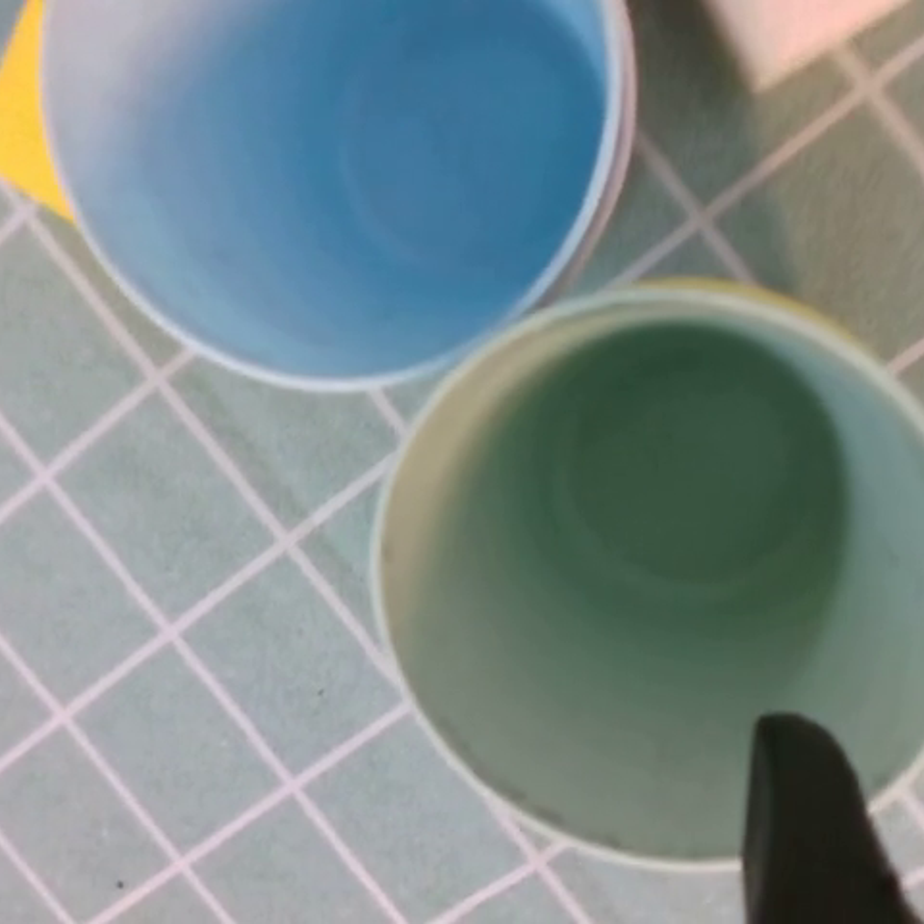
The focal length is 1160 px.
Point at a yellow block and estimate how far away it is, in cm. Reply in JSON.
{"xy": [8, 133], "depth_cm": 22.6}
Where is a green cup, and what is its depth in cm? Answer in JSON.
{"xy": [676, 520], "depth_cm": 24.9}
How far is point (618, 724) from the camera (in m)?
0.197
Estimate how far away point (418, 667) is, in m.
0.176
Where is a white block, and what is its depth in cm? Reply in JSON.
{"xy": [774, 37], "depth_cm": 21.0}
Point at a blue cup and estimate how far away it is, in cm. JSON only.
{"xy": [330, 187], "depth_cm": 22.8}
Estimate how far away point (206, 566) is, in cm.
27.7
